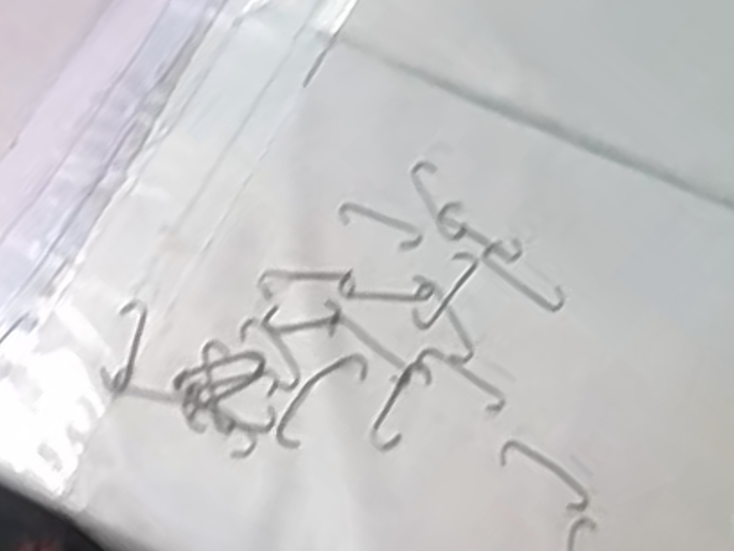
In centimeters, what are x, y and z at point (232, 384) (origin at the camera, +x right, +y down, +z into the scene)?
(-5.9, 4.8, 46.3)

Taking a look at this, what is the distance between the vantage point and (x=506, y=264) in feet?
1.618

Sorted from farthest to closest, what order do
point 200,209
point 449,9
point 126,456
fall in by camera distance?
point 449,9, point 200,209, point 126,456

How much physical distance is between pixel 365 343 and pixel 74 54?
0.671 feet

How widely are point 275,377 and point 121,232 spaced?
0.330ft

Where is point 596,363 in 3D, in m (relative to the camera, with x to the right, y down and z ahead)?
(0.101, 0.039, 0.479)

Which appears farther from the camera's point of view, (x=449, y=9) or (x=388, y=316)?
(x=449, y=9)

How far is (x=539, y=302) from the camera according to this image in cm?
48.8

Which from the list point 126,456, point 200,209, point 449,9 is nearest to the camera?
point 126,456

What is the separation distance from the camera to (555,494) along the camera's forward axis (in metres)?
0.455

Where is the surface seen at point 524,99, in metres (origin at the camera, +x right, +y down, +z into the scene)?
(0.077, -0.086, 0.528)

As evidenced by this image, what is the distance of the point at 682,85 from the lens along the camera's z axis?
0.540 metres

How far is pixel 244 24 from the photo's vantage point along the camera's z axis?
0.531 meters

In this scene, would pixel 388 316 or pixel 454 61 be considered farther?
pixel 454 61

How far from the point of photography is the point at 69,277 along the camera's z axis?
47.7 cm

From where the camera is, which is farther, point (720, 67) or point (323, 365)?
point (720, 67)

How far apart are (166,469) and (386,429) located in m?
0.096

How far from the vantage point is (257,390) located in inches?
18.25

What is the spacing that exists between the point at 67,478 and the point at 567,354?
0.224 m

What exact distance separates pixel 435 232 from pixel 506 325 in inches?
2.15

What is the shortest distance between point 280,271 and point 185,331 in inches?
1.99

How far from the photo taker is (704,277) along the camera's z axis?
0.492 m

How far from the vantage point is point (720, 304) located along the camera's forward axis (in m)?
0.487
